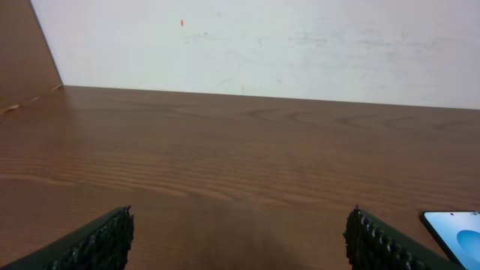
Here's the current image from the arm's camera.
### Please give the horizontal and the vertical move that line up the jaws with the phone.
Adjust 9.8in right and 5.9in down.

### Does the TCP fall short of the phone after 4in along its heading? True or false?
true

